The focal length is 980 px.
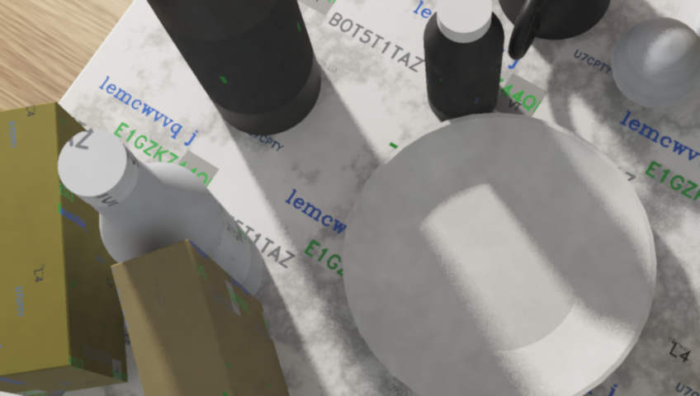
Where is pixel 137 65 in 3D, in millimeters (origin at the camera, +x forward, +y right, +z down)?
(684, -148, -93)

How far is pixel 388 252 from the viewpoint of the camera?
2.031 feet

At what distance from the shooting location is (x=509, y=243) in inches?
24.35

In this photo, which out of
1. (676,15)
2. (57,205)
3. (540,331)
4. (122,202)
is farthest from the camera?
(676,15)

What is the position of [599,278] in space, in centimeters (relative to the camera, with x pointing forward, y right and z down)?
(60.3, 15.4, 5.0)

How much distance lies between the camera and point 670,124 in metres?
0.633

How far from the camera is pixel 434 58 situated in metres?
0.564

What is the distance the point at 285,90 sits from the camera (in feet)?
1.980

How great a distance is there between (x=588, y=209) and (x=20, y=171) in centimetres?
34.4

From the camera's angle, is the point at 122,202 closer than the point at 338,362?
Yes

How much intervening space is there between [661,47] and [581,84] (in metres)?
0.069

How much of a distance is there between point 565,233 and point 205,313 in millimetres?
266

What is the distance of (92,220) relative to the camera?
605mm

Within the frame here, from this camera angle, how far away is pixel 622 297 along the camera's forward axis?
0.590m

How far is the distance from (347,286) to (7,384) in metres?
0.206

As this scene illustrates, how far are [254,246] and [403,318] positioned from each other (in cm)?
10.5

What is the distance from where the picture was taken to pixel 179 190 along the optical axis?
0.479 m

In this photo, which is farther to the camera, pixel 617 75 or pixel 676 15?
pixel 676 15

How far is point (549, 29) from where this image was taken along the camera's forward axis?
643mm

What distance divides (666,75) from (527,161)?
0.325ft

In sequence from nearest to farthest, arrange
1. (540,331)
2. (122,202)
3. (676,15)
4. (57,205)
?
1. (122,202)
2. (57,205)
3. (540,331)
4. (676,15)

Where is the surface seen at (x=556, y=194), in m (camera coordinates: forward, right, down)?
(0.621, 0.131, -0.002)

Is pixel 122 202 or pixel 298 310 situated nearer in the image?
pixel 122 202
